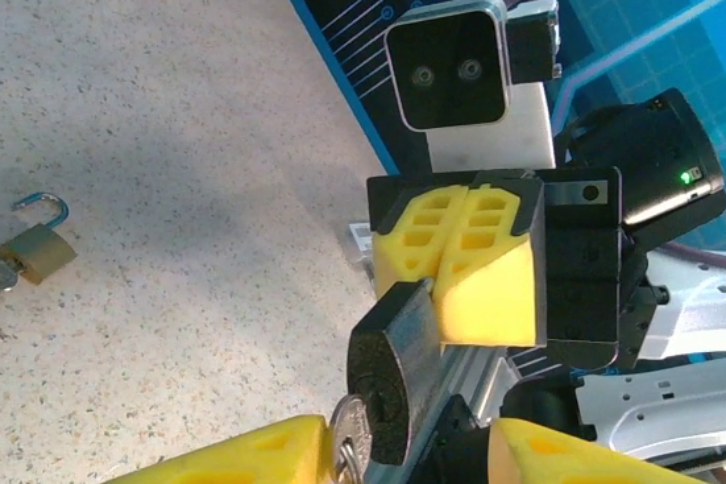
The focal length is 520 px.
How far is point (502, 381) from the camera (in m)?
0.703
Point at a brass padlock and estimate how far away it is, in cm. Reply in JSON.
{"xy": [38, 251], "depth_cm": 25.3}
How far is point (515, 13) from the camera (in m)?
0.182
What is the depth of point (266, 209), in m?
0.442
